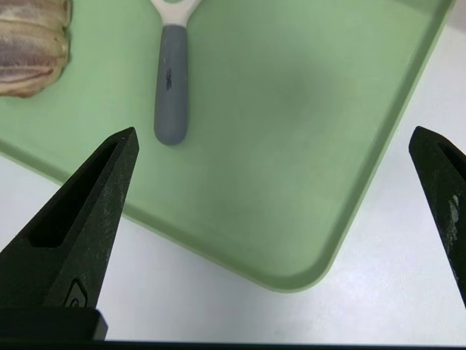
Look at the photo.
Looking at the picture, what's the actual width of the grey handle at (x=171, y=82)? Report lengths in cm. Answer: 2.1 cm
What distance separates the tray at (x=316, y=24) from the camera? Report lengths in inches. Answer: 10.3 in
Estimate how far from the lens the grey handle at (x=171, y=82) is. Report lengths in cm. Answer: 24.7 cm
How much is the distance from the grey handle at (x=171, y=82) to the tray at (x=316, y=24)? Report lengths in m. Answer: 0.114 m
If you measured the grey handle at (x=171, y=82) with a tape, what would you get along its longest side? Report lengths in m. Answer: 0.086 m
